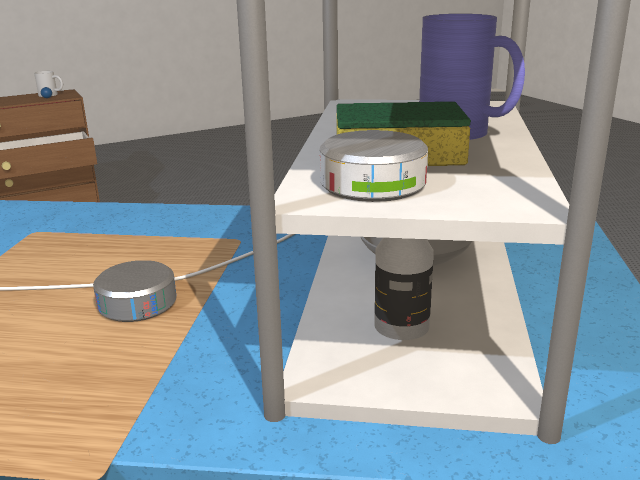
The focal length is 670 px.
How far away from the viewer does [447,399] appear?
54.9cm

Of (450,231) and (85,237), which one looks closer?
(450,231)

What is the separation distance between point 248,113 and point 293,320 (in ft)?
0.995

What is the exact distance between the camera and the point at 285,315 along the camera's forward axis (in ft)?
2.323

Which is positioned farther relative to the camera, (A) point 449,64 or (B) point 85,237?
(B) point 85,237

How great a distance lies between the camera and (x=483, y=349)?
0.615m

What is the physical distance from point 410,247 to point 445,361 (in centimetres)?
10.7

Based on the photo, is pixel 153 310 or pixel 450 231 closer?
pixel 450 231

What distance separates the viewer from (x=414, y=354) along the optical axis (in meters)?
0.610

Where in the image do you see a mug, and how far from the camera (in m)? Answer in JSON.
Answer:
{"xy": [466, 66], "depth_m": 0.624}

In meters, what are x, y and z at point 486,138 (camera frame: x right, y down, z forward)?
(0.164, -0.100, 0.657)

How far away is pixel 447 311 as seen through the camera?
0.679 metres

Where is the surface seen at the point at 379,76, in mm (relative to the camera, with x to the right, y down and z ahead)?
(402, -1105, 4508)

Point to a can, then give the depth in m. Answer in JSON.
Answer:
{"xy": [135, 291], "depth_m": 0.689}

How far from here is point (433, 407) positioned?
0.540m

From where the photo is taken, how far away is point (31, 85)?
3528mm

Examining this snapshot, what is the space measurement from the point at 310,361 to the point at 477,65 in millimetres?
316

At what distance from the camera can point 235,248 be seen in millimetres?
866

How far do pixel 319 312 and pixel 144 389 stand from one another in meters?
0.189
